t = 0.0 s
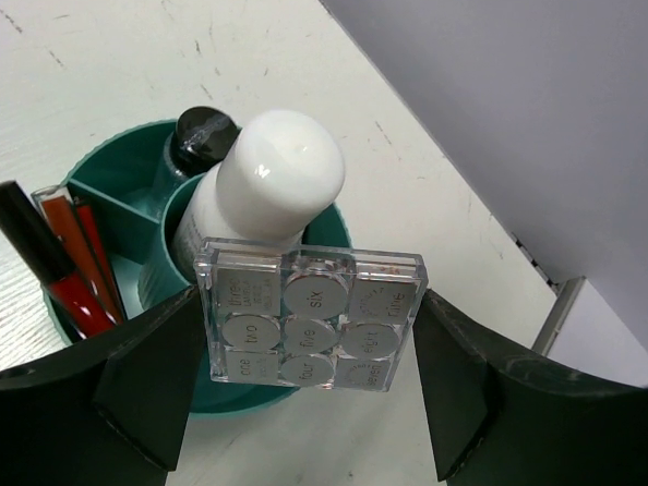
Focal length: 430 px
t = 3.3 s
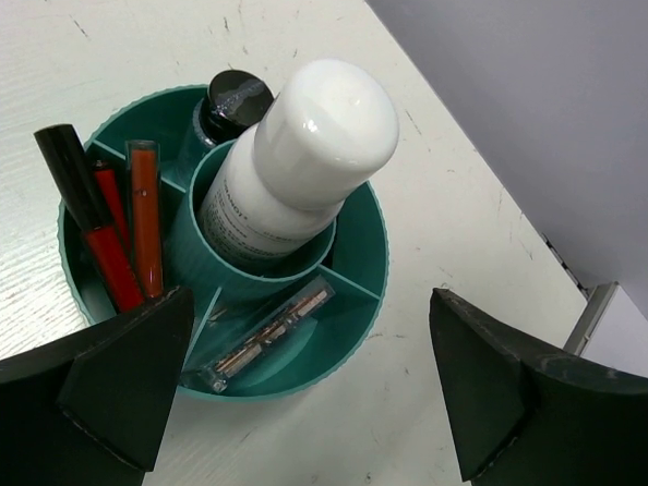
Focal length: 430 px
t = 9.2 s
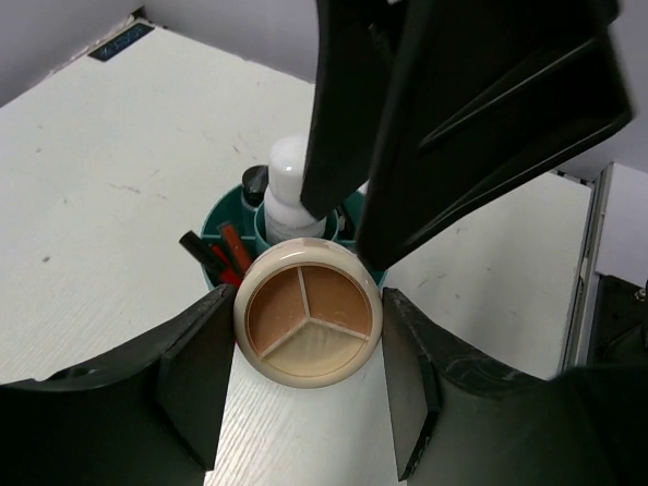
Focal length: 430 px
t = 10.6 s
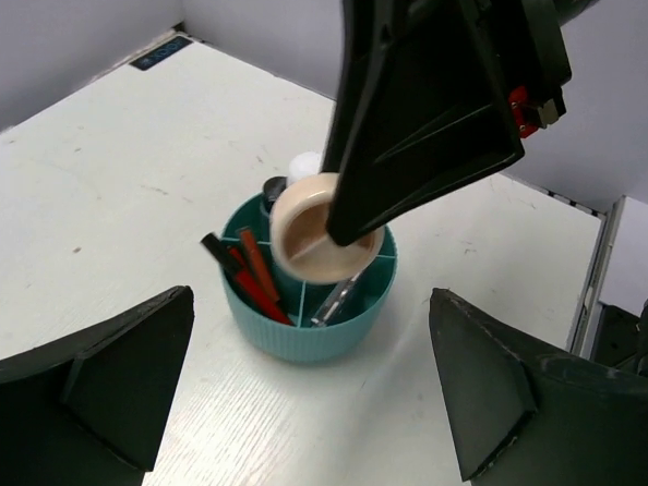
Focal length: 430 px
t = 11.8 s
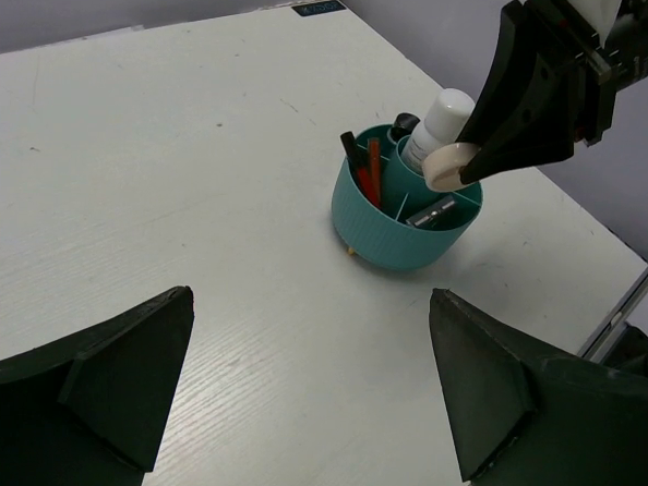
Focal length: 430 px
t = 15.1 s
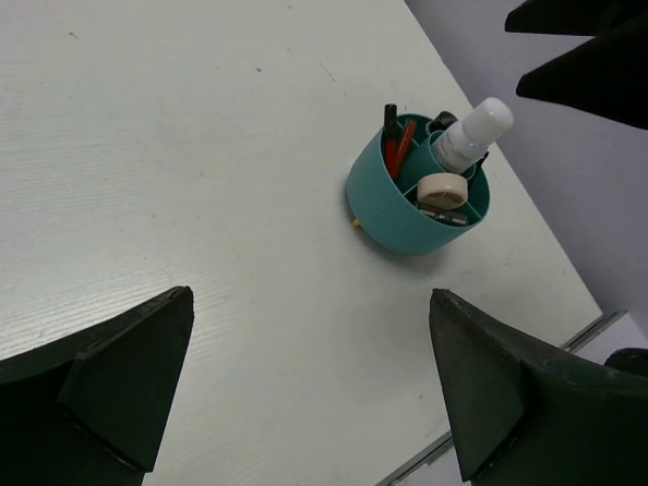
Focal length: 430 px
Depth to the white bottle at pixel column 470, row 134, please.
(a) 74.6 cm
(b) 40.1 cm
(b) 40.1 cm
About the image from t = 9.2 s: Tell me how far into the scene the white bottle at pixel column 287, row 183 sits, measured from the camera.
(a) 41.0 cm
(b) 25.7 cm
(b) 25.7 cm
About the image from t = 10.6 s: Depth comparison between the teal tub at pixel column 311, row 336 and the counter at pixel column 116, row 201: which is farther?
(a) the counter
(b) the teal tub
(a) the counter
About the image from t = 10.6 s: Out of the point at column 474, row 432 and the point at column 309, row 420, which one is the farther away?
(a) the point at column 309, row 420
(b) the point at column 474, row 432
(a) the point at column 309, row 420
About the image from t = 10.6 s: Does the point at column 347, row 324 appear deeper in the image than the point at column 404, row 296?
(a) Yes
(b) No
(b) No
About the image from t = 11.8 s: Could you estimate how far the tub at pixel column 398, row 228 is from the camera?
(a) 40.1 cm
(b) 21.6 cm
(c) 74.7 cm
(a) 40.1 cm
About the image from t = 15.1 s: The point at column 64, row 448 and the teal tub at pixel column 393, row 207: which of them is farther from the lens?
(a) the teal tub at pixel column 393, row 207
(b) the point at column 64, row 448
(a) the teal tub at pixel column 393, row 207
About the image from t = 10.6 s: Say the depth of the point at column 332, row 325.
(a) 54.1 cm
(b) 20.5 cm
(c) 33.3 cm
(c) 33.3 cm
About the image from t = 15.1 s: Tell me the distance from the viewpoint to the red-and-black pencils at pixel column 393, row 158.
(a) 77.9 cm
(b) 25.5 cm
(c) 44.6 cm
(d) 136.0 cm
(c) 44.6 cm
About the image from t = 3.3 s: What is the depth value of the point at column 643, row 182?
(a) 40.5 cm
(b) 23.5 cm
(a) 40.5 cm
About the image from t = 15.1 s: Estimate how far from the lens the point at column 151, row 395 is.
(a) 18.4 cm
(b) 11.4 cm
(b) 11.4 cm
